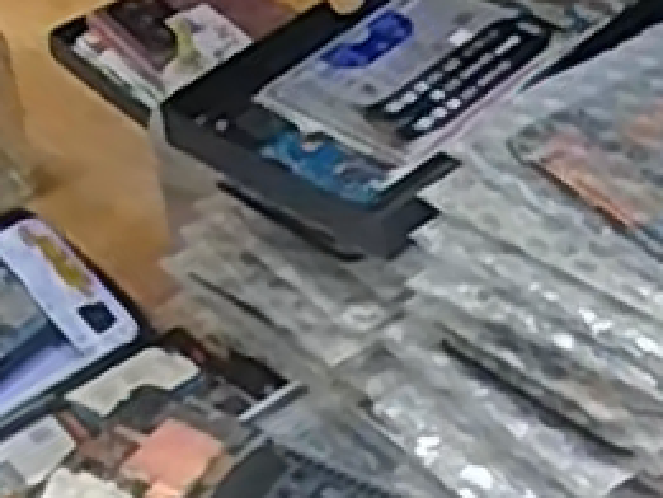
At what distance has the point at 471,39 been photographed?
504 mm

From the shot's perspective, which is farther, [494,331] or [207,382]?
[207,382]

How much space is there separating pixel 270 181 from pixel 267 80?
0.042 metres

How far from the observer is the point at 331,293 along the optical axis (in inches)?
19.03

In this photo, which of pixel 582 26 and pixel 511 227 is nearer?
pixel 511 227

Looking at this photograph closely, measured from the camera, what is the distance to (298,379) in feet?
1.689

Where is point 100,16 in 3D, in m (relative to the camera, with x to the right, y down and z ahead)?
(-0.108, -0.109, 0.719)

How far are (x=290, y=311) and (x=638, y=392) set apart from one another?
12.9 centimetres

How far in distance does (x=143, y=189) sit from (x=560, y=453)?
0.908 feet

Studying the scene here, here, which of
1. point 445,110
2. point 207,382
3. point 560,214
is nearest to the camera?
point 560,214

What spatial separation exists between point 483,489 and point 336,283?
3.20 inches

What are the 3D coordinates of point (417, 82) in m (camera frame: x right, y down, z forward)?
(0.027, -0.053, 0.492)

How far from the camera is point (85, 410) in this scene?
1.736 ft

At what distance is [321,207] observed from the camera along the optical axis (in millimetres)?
473

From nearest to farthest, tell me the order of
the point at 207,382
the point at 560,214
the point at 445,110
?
the point at 560,214
the point at 445,110
the point at 207,382

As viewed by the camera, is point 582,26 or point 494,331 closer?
point 494,331

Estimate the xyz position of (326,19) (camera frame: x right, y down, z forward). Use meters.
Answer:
(-0.002, -0.078, 0.523)

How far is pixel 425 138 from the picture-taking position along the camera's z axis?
18.52 inches

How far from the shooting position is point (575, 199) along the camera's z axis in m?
0.412

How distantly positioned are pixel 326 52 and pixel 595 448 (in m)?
0.166

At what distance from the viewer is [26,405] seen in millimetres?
534

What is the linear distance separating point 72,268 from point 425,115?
166 millimetres

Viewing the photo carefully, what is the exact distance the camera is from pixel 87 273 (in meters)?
0.574
